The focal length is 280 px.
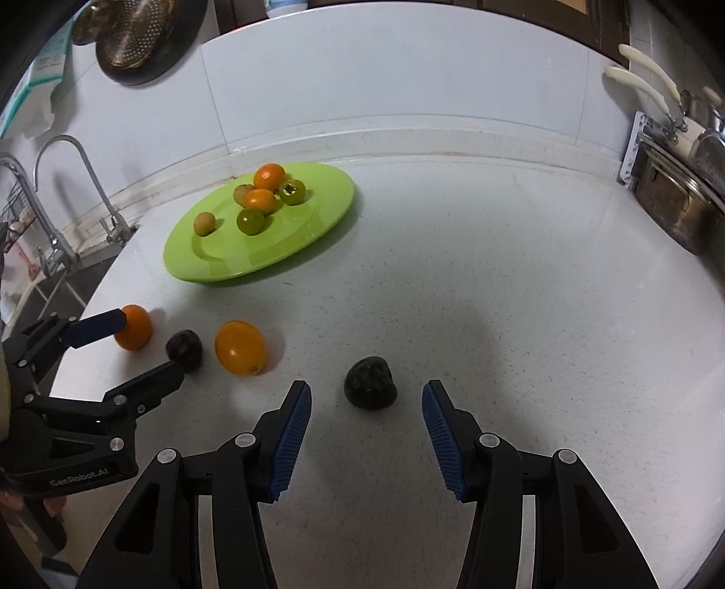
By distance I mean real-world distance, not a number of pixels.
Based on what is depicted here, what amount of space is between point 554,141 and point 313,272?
0.439m

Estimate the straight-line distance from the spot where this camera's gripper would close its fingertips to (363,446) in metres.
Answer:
0.035

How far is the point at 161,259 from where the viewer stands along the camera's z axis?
26.5 cm

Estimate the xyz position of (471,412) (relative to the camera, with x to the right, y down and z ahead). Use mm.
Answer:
(58, 56, 140)

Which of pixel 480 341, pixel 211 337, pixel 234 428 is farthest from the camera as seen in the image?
pixel 211 337

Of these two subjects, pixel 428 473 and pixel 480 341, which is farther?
pixel 480 341

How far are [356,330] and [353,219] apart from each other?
13.0cm

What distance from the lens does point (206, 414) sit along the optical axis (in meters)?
0.149

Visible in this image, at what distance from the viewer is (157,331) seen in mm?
196

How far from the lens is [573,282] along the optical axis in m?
0.190

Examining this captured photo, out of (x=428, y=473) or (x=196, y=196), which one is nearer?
(x=428, y=473)

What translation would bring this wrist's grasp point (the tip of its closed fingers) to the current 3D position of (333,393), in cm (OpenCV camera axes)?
(-2.0, 1.1, 2.6)

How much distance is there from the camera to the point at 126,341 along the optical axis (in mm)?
167

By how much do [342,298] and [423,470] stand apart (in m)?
0.125

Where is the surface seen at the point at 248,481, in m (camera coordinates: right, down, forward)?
(-0.032, 0.046, 0.061)

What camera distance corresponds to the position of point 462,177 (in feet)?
1.007

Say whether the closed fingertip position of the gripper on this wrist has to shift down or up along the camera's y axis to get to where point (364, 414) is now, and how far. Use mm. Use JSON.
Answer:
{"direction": "down", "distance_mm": 20}

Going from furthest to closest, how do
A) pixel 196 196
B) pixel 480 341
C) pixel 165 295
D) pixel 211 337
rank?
pixel 196 196 → pixel 165 295 → pixel 211 337 → pixel 480 341

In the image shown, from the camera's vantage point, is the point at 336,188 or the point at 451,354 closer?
the point at 451,354

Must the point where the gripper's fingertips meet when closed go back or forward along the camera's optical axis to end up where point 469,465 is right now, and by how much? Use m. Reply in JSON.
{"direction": "back", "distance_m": 0.061}

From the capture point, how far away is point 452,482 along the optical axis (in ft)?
0.230

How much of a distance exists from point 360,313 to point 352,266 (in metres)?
0.048

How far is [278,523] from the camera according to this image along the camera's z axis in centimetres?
10.9

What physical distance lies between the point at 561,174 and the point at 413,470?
0.463 metres

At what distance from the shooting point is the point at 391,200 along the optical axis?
0.279 meters

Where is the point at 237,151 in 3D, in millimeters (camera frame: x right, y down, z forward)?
(-201, -251, 352)

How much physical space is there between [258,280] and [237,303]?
27 mm
